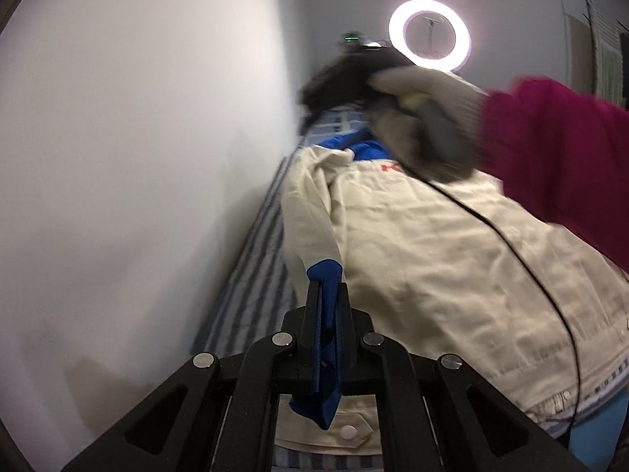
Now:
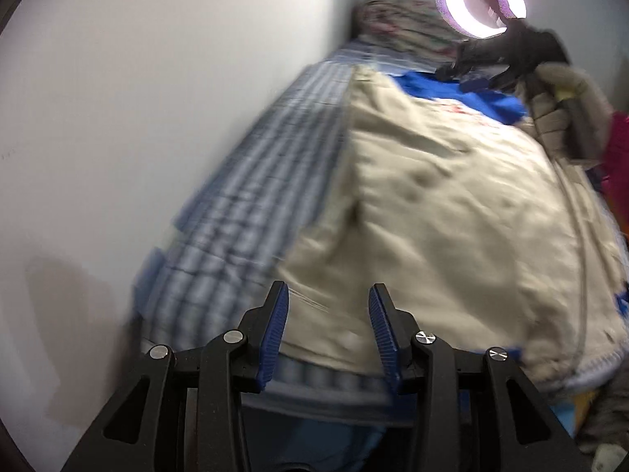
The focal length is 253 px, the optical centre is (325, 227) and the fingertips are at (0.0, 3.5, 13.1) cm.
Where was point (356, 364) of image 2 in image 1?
[357, 449]
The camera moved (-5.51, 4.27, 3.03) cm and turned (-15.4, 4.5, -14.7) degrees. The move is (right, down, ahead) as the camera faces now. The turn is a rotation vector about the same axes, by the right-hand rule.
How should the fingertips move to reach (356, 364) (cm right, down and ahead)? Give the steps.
Same point in image 1: (357, 449)
Lens distortion: too large to triangulate
Depth by eye ≈ 17.9 cm
Right of the camera ≈ 2.4 cm
Down from the camera ≈ 10.9 cm
From the fingertips = (right, down, depth) − fingertips = (2.4, 10.9, 17.9) − (0.0, 3.5, 13.1) = (2.4, 7.4, 4.8) cm
Would closing now pinch that exact spot? no
